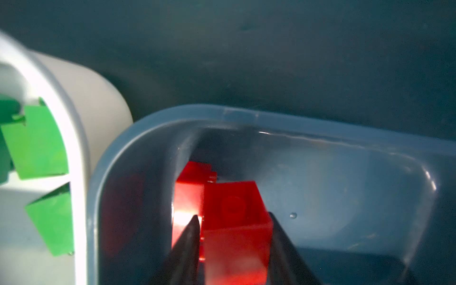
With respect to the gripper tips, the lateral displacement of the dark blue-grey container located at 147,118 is 30 millimeters to the left.
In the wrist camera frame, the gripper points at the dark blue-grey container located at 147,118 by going up.
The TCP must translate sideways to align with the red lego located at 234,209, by 4 millimeters to the right.
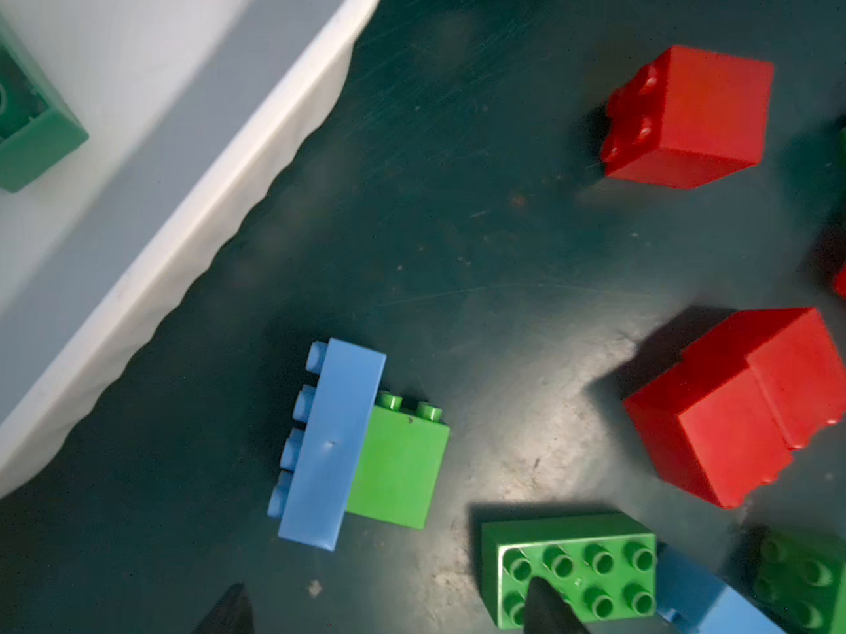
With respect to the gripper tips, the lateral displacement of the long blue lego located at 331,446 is 16 millimeters to the left.
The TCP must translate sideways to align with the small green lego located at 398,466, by 7 millimeters to the right.
